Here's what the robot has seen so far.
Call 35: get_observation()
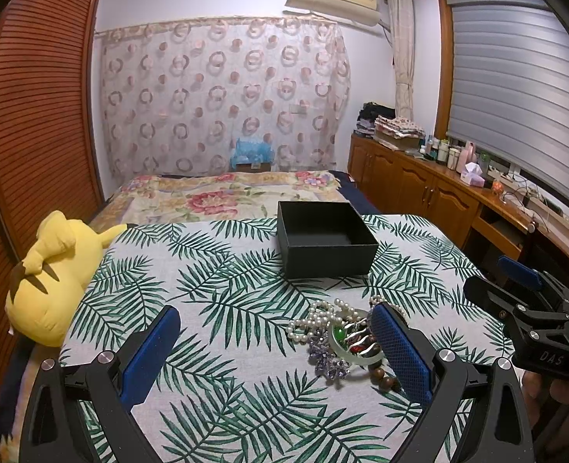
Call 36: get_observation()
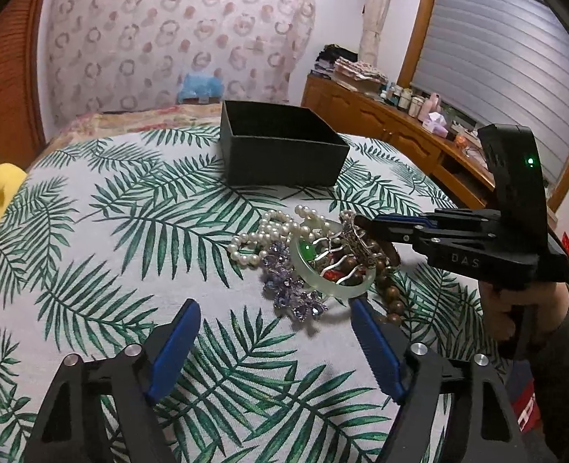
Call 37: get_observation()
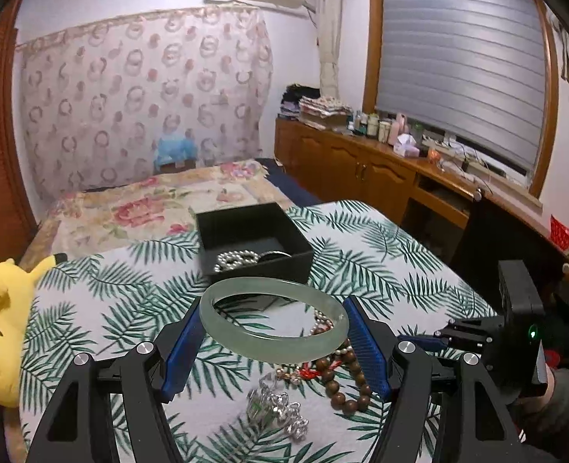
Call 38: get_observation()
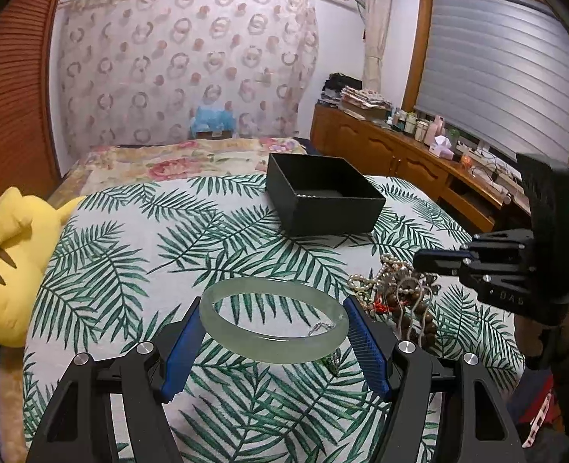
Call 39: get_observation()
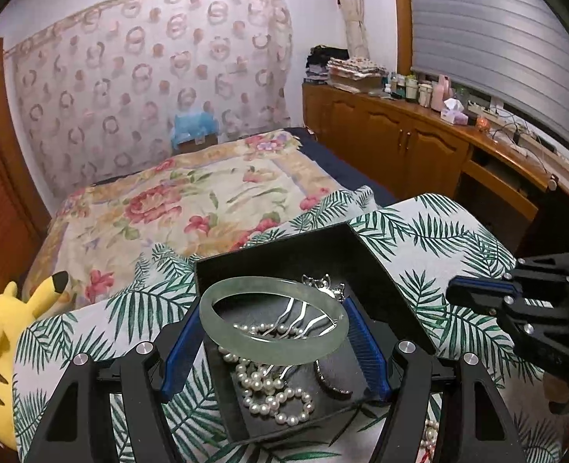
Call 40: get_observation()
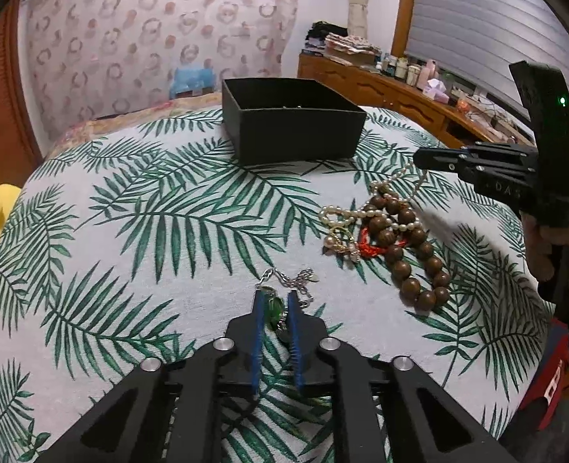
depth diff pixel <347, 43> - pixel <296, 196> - 109.5 centimetres
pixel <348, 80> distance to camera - 143.6 centimetres
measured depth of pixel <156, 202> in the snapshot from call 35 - 112.7 centimetres
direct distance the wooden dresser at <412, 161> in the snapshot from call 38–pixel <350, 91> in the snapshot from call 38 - 82.4 centimetres
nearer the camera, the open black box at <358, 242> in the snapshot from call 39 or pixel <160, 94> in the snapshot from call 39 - the open black box at <358, 242> in the snapshot from call 39
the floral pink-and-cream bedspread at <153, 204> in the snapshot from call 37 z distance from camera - 103.8 centimetres
